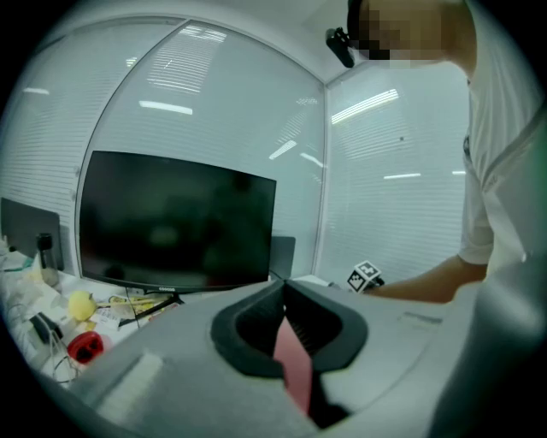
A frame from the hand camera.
Q: camera to the spot at 339,141 distance pls
In centimetres, please. Reply in plain English.
A: From where the picture was taken, the spot at 339,141 is about 77.9 centimeters away.
Q: does the camera sit more than 60 centimeters from the spot at 335,235
Reply YES or NO.
A: YES
Q: The spot at 352,221 is how far from the camera? In centimetres, please. Reply in plain English.
A: Measured from the camera, the spot at 352,221 is 69.3 centimeters away.
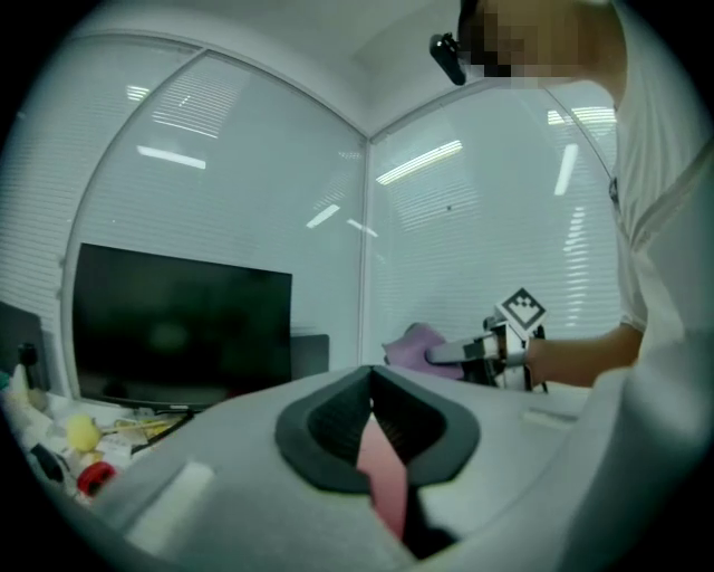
Q: camera to the spot at 254,371 distance pls
In centimetres, please. Reply in plain English.
A: From where the picture was taken, the spot at 254,371 is about 39.3 centimeters away.
Q: does the camera sit more than 20 centimeters from the spot at 277,381
Reply YES or NO.
A: YES
Q: The spot at 347,276 is how far from the camera? In centimetres, please. Reply in plain English.
A: Measured from the camera, the spot at 347,276 is 90.0 centimeters away.
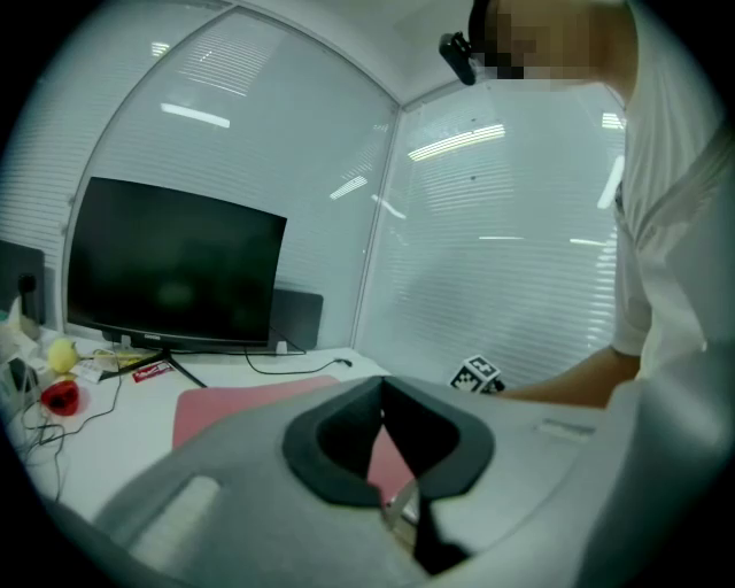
Q: camera to the spot at 408,221 distance pls
In centimetres, please. Reply in plain English.
A: From where the picture was taken, the spot at 408,221 is about 77.6 centimeters away.
Q: does the camera sit more than 92 centimeters from the spot at 447,240
Reply YES or NO.
A: NO
Q: The spot at 458,198 is how far from the camera? In centimetres, please. Reply in plain English.
A: Measured from the camera, the spot at 458,198 is 61.2 centimeters away.
